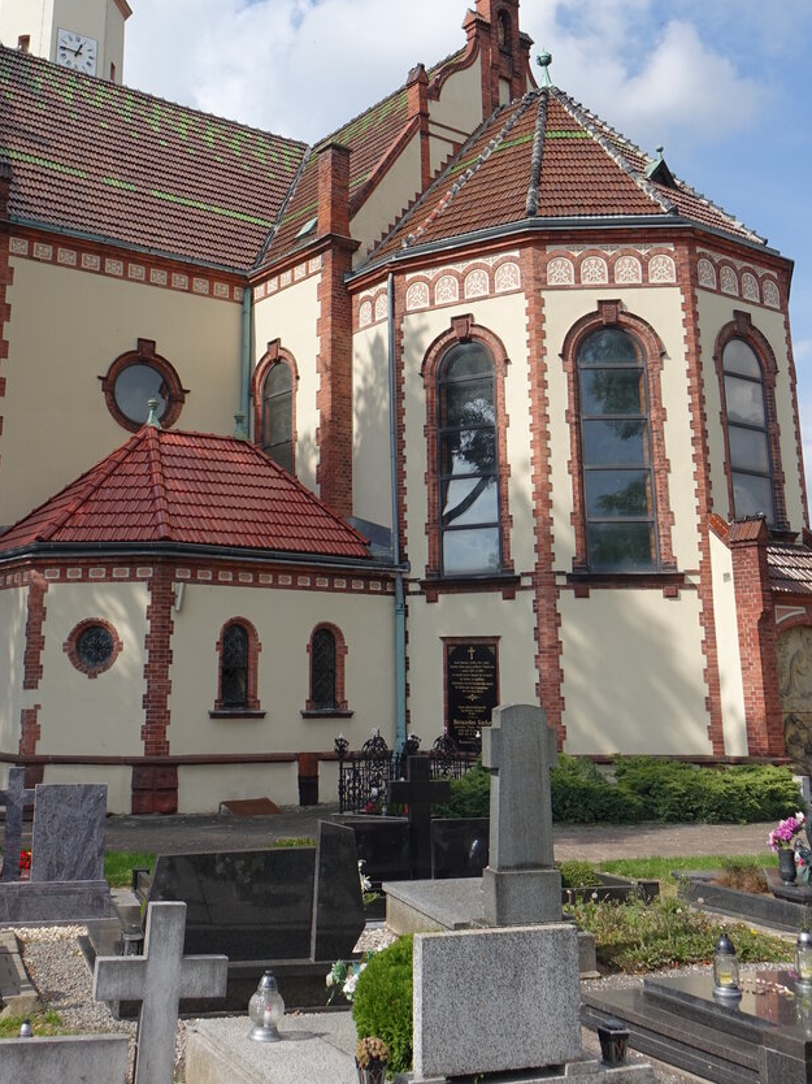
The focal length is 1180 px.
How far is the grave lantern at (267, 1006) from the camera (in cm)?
656.6
